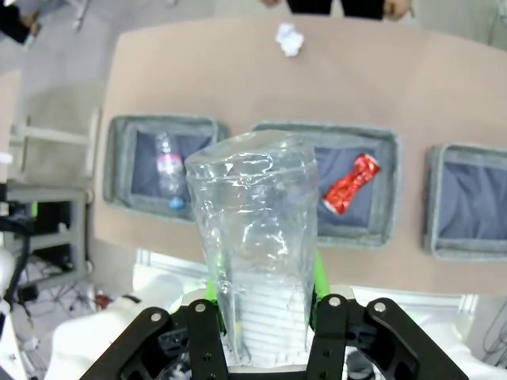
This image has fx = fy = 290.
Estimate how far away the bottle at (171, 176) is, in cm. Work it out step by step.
True span ≈ 17.7 cm
Opposite edges: (165, 133), (176, 209)
Span in the image = √((176 - 165)² + (209 - 133)²) = 77 px
Distance = focal length · true span / span in the image = 290 · 17.7 / 77 = 66.7 cm
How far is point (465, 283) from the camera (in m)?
0.513
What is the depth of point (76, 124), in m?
1.856
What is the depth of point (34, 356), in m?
2.258
